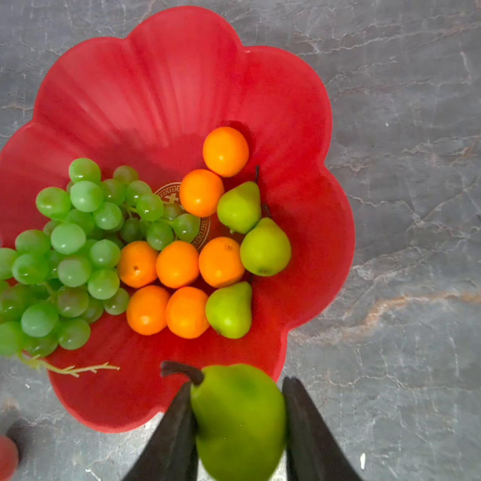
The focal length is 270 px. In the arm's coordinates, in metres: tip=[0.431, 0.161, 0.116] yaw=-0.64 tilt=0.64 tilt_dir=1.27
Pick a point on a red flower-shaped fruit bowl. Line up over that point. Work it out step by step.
Red flower-shaped fruit bowl: at (134, 97)
Spot straight below the gripper: (236, 393)
Offset right in the picture ≈ -0.099 m
Offset up in the picture ≈ 0.168 m
Picture right, in the arm's axes = (cos(yaw), sin(yaw)) = (cos(-0.64), sin(-0.64)) = (0.802, -0.597)
Picture up, in the arm's axes = (-sin(yaw), cos(yaw)) = (0.597, 0.802)
Move = offset right * picture right + offset up * picture up = -0.099 * (0.802, -0.597) + 0.168 * (0.597, 0.802) = (0.021, 0.194) m
Goal = tip + move = (0.431, 0.161) + (0.021, 0.194) = (0.452, 0.355) m
Length of the move = sqrt(0.021^2 + 0.194^2) = 0.195 m
Lined up already (within 0.02 m)? 0.195 >= 0.02, so no
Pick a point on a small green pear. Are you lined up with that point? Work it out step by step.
Small green pear: at (238, 209)
Spot straight below the gripper: (236, 393)
Offset right in the picture ≈ -0.016 m
Offset up in the picture ≈ 0.079 m
Picture right, in the arm's axes = (cos(yaw), sin(yaw)) = (cos(-0.64), sin(-0.64)) = (0.802, -0.597)
Picture up, in the arm's axes = (-sin(yaw), cos(yaw)) = (0.597, 0.802)
Move = offset right * picture right + offset up * picture up = -0.016 * (0.802, -0.597) + 0.079 * (0.597, 0.802) = (0.034, 0.073) m
Goal = tip + move = (0.431, 0.161) + (0.034, 0.073) = (0.465, 0.234) m
Length of the move = sqrt(0.034^2 + 0.073^2) = 0.081 m
Lined up (within 0.02 m)? 0.081 >= 0.02, so no
